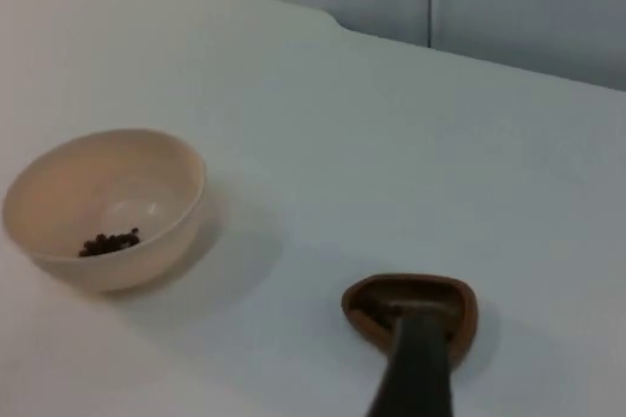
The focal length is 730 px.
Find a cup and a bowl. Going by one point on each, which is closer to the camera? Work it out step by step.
Cup: pixel (408, 302), depth ≈ 52.2 cm
Bowl: pixel (104, 205), depth ≈ 60.5 cm
Compare the depths: 52.2 < 60.5
Closer: cup
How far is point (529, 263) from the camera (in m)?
0.56
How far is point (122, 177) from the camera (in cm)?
60.5
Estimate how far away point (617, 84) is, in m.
0.75
